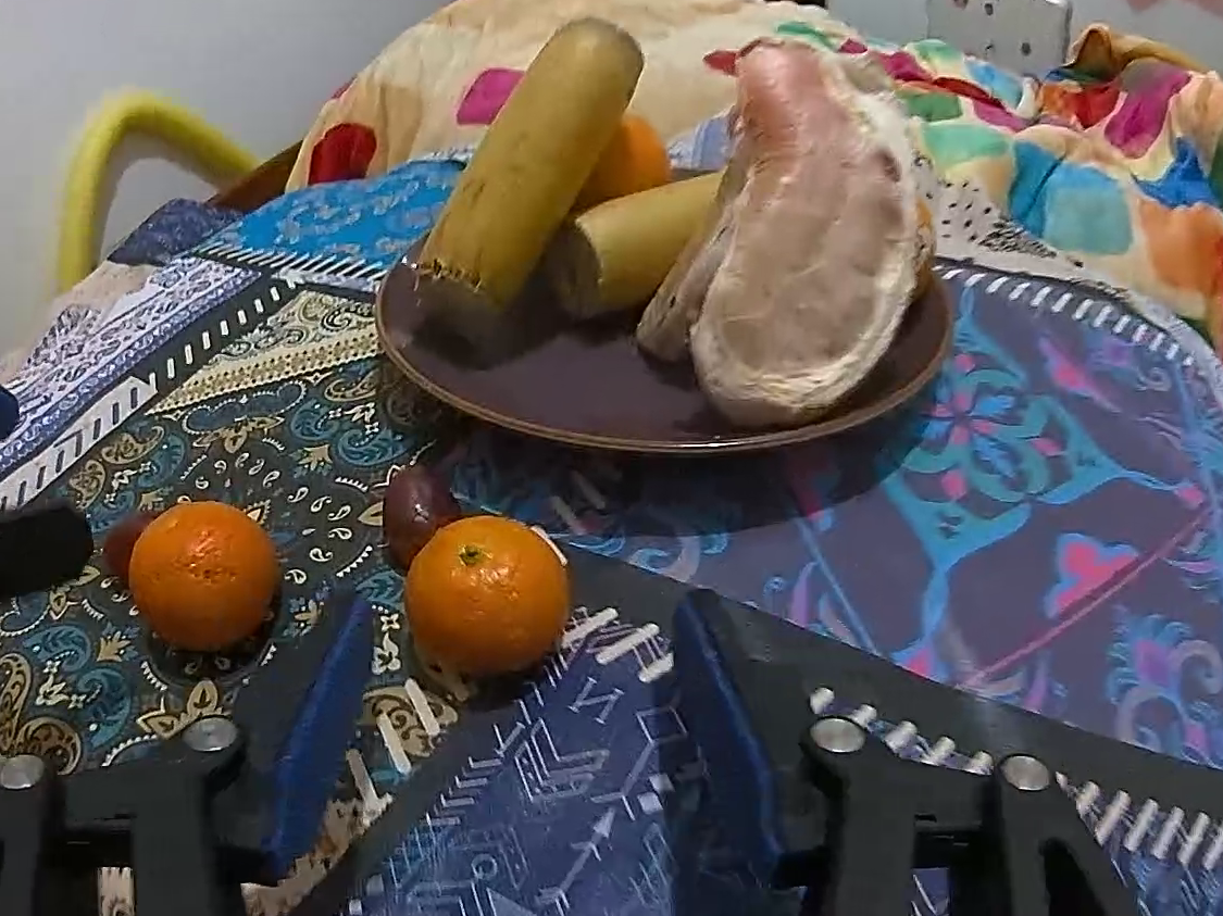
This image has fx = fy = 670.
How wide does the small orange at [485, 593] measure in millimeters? My estimate is 32 mm.
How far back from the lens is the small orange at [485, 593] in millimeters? Roughly 122 mm.
